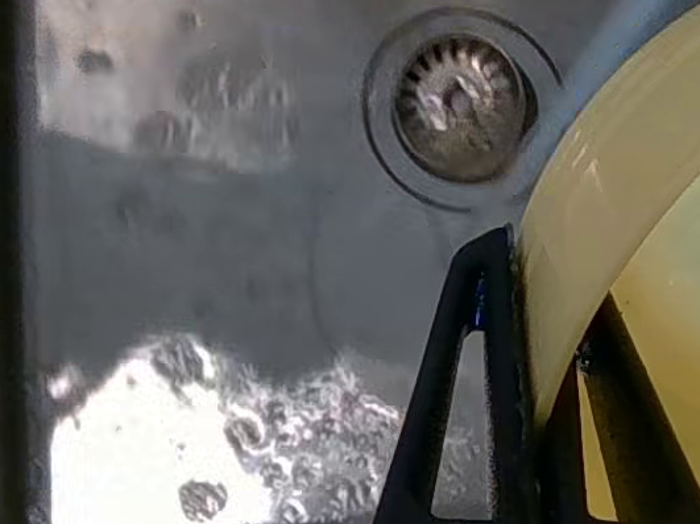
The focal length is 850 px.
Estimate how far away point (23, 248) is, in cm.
40.4
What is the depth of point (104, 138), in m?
0.417
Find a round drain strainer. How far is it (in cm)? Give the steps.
Position in the image: (460, 103)
Endpoints: (429, 172), (492, 46)
Apparent span = √((492 − 429)² + (172 − 46)²) = 141 px
Actual span ≈ 7.7 cm
Distance = focal length × actual span / apparent span = 850 × 7.7 / 141 = 46.4 cm
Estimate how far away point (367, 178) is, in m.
0.441
